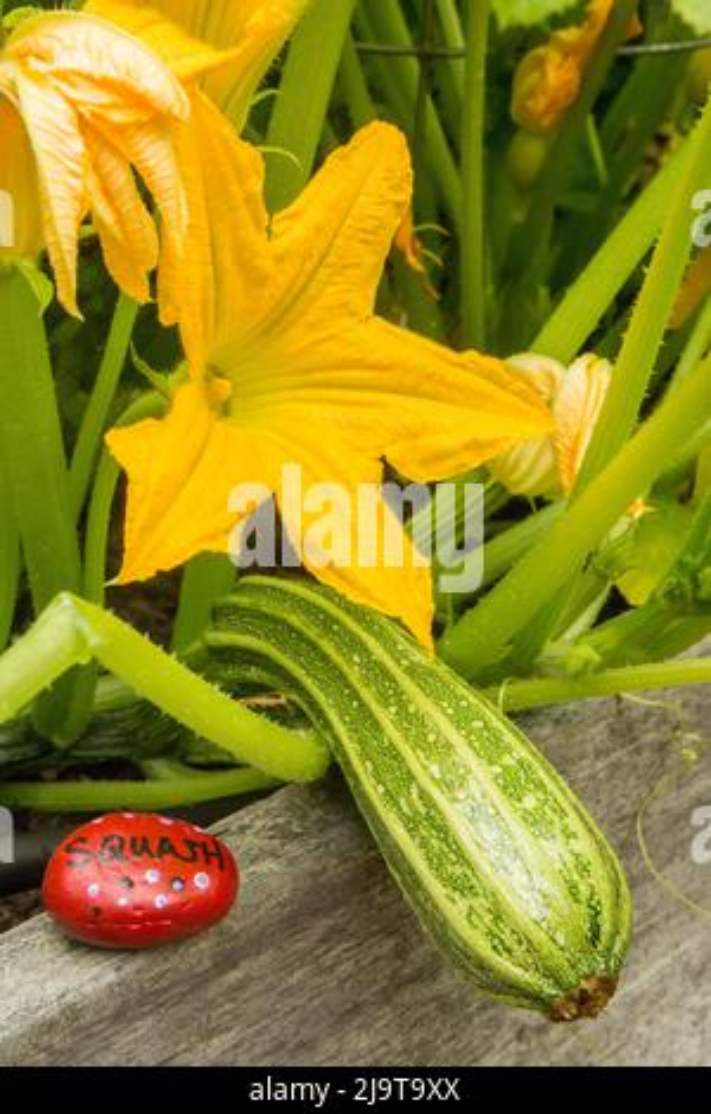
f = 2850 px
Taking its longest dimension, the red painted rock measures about 0.064 meters.
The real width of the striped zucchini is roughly 0.059 meters.
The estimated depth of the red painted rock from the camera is 0.939 meters.
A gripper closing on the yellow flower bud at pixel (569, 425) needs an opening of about 0.040 meters.
